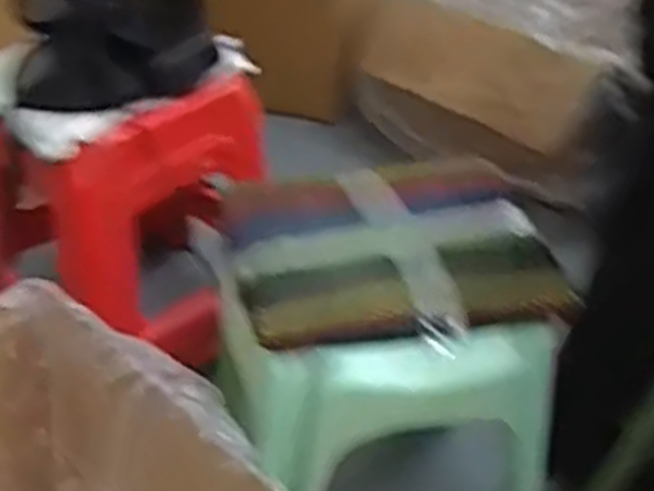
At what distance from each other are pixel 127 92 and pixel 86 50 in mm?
72

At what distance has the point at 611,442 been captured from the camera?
3.928ft

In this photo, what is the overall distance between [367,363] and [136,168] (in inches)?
17.47

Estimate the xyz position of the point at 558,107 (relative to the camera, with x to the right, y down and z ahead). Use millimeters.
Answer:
(364, -221, 1633)

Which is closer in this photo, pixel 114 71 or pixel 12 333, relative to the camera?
pixel 12 333

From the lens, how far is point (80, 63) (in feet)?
3.798

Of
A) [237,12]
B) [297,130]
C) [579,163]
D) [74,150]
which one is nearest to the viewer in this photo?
[74,150]

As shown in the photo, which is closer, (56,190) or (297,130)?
(56,190)

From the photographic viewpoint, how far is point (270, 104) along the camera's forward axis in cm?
206.4

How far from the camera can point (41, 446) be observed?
987 millimetres

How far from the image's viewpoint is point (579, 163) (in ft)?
5.408

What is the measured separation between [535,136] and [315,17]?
54.3 centimetres

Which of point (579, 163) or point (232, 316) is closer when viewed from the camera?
point (232, 316)

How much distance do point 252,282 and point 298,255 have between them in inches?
2.23

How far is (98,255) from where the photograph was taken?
1.254 m

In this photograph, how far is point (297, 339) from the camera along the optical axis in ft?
2.951

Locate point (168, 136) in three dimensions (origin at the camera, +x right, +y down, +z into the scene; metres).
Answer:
(-0.194, -0.133, 1.180)

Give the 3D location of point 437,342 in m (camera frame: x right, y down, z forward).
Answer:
(0.099, 0.089, 0.916)

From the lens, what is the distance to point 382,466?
129.7cm

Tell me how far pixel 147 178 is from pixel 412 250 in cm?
39.5

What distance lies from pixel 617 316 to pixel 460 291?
0.252 meters

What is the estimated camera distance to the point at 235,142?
4.078 ft

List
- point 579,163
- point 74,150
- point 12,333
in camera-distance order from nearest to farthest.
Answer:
point 12,333, point 74,150, point 579,163
